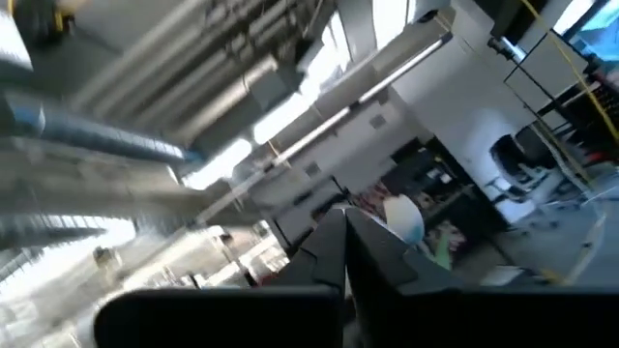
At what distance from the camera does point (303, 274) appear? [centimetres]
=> 6.3 centimetres.
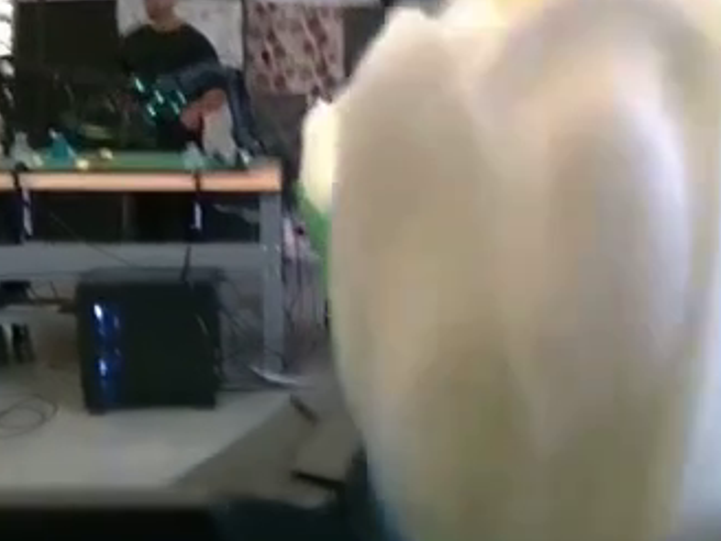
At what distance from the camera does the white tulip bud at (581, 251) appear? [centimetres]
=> 6.1 centimetres.
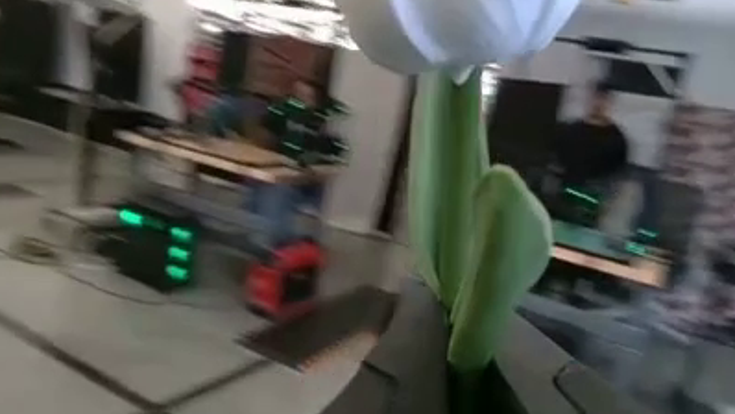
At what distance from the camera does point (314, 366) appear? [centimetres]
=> 302.0 centimetres.
